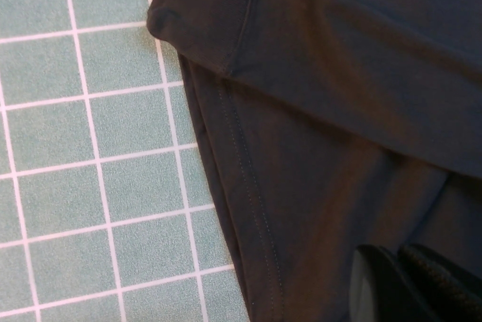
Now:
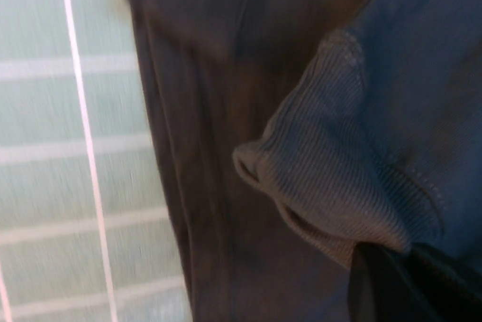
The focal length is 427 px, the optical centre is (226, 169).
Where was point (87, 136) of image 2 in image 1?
[185, 191]
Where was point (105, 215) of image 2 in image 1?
[200, 254]
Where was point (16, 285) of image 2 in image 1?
[134, 313]
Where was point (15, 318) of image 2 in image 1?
out of view
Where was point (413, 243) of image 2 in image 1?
on the gripper
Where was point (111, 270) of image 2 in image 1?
[206, 300]
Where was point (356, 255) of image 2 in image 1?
on the gripper
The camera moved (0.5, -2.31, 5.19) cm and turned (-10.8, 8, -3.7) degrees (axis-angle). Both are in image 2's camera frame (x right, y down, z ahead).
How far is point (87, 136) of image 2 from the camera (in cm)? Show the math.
In image 1: (185, 191)
Lens distortion: small
With the camera's turn undone = (185, 191) rotated by (10.8, -8, 3.7) degrees = (124, 105)
Parallax in x = 124 − 87 = 37 px
Pixels from centre = 124 − 226 = -102 px
Depth = (focal length × move right − pixels from centre × move ahead) / parallax = (427 × 0.5 − (-102) × 5.19) / 37 = (213.5 − (-529.38)) / 37 = 742.88 / 37 = 20.1 cm
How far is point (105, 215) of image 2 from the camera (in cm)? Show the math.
In image 1: (200, 254)
Lens distortion: small
With the camera's turn undone = (200, 254) rotated by (10.8, -8, 3.7) degrees = (137, 169)
Parallax in y = 169 − 215 = -46 px
Pixels from centre = 169 − 169 = 0 px
Depth = (focal length × move down − pixels from centre × move ahead) / parallax = (427 × (-2.31) − 0 × 5.19) / (-46) = (-986.37 − 0) / (-46) = -986.37 / (-46) = 21.4 cm
